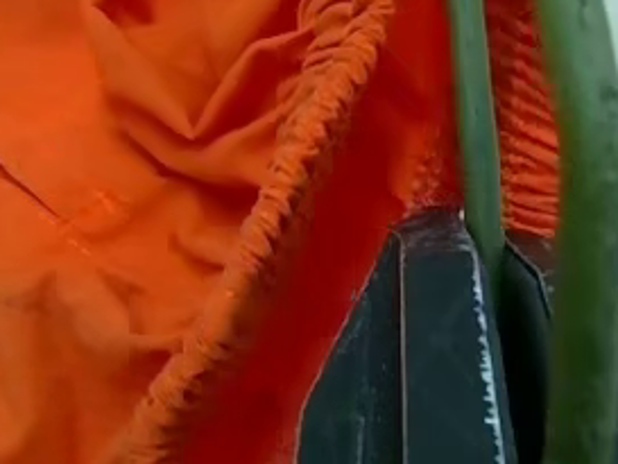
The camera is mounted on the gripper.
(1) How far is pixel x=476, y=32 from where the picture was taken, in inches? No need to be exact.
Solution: 3 inches
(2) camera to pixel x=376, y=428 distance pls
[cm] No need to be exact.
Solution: 6 centimeters
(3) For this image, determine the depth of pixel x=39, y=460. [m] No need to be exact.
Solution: 0.16 meters
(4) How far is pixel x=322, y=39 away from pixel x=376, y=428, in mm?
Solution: 53 millimeters
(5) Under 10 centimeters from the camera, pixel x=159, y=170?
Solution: No
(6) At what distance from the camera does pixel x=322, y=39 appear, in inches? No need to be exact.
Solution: 4 inches
